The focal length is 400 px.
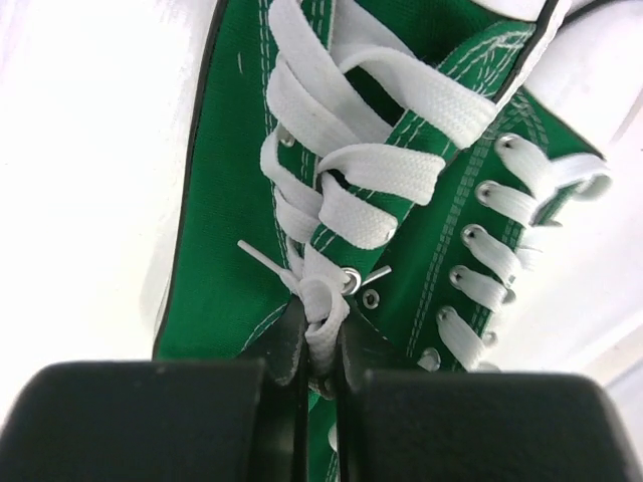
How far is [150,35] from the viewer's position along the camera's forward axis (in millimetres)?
135

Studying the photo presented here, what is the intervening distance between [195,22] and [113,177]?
66 millimetres

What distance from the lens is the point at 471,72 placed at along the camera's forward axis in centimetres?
10.5

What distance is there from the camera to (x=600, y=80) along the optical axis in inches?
7.69

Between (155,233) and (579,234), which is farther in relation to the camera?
(579,234)

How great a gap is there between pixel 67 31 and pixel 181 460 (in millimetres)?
150

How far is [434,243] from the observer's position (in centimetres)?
15.4

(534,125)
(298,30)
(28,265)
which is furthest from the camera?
(28,265)

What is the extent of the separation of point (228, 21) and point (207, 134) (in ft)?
0.130

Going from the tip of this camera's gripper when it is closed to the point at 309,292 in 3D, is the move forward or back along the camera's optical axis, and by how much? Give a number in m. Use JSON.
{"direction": "back", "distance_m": 0.037}

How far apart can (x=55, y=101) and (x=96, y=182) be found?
0.031 metres

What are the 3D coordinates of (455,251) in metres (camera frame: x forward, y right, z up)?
(0.152, 0.050, -0.004)

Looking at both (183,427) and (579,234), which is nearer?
(183,427)

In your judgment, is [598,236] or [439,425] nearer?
[439,425]

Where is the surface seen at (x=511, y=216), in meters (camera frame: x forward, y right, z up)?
(0.142, 0.067, 0.009)

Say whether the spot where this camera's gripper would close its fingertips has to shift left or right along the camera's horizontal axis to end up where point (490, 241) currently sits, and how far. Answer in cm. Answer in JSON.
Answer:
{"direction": "right", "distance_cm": 6.3}

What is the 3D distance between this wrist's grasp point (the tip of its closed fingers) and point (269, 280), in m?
0.024

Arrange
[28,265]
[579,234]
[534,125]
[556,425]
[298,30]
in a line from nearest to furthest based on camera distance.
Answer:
[556,425]
[298,30]
[534,125]
[28,265]
[579,234]

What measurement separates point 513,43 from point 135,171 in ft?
0.455

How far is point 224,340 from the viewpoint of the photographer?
0.180 meters

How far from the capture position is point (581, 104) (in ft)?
0.654

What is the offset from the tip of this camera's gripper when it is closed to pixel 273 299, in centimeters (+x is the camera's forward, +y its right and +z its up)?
(1.1, -2.0, -0.5)

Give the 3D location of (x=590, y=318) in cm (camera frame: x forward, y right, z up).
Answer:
(30.0, 20.2, -5.9)

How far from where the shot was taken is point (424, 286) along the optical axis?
0.159 metres

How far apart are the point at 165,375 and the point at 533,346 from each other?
32.2cm

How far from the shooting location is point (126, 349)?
196 millimetres

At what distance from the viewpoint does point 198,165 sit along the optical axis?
156 millimetres
